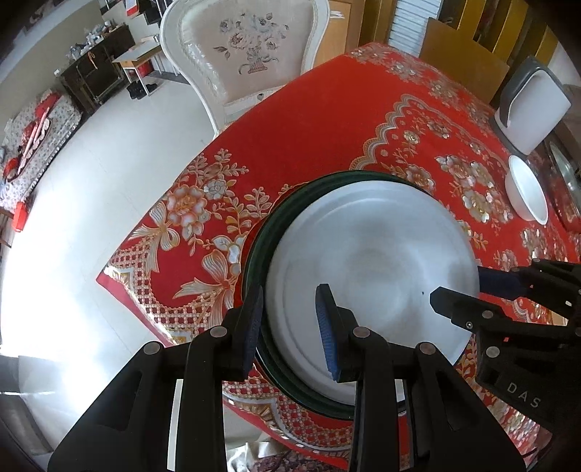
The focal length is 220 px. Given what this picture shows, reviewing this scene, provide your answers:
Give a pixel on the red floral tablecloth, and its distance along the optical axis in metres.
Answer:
(327,127), 0.274 metres

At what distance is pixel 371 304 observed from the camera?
156mm

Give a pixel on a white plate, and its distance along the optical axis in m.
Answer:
(374, 261), 0.159 m

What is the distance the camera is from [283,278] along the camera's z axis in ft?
0.44

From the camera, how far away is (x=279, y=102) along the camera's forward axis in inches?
11.71

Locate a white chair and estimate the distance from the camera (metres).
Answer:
(243, 55), 0.474 metres

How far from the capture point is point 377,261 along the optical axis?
0.16 m

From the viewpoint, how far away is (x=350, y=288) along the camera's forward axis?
0.516 feet

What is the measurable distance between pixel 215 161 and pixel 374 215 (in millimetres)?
202

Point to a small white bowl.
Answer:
[527,192]

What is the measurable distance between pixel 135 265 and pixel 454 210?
39.4 centimetres

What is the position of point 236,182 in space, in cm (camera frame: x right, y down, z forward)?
(-5.8, -6.3, 24.4)

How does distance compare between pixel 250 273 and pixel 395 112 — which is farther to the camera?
pixel 395 112

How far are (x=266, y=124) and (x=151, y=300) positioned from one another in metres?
0.26

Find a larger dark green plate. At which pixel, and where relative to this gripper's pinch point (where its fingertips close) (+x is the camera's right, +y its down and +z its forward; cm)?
(261, 240), offset (-1.6, -3.3, 0.7)

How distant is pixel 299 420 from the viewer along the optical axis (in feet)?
0.52

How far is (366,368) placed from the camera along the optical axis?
0.06 meters

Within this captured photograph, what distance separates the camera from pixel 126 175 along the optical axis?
1.19 metres

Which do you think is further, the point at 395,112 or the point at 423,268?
the point at 395,112

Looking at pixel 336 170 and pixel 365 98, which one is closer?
pixel 336 170

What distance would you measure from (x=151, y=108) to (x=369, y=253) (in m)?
2.14

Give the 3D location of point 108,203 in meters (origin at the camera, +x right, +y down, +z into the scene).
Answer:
(-1.189, -0.230, 1.117)
